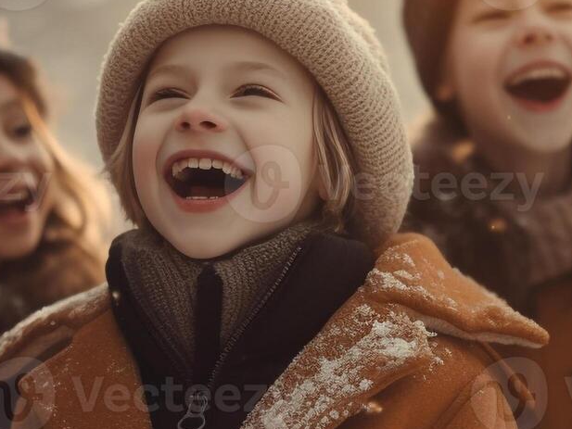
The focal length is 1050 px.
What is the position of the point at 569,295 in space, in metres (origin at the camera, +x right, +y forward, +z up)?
(0.76, 2.91, -0.22)

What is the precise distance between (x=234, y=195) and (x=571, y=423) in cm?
127

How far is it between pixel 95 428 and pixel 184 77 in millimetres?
714

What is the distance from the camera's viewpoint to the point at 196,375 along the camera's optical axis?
200cm

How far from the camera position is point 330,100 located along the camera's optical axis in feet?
7.11

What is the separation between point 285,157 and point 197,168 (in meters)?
0.17

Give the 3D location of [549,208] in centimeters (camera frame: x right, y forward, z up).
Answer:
(71, 292, 2)

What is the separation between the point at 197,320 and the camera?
2009mm

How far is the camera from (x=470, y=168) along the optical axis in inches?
120

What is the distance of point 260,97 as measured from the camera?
6.83 feet

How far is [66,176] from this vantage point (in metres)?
3.47

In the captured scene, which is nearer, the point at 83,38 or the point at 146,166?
the point at 146,166

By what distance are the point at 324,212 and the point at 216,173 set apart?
0.26 metres

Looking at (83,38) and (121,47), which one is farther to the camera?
(83,38)

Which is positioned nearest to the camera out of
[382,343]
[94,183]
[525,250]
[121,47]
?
[382,343]

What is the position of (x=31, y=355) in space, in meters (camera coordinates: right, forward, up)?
(-0.54, 2.17, -0.30)

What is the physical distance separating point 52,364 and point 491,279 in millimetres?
1284

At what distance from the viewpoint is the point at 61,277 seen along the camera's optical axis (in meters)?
3.32

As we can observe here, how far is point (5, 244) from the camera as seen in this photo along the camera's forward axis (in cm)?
319

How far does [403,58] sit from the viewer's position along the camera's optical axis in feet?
23.7

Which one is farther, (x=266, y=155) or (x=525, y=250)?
(x=525, y=250)

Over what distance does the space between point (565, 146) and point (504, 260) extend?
397 mm

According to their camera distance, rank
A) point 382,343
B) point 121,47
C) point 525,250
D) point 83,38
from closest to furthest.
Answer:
point 382,343 < point 121,47 < point 525,250 < point 83,38
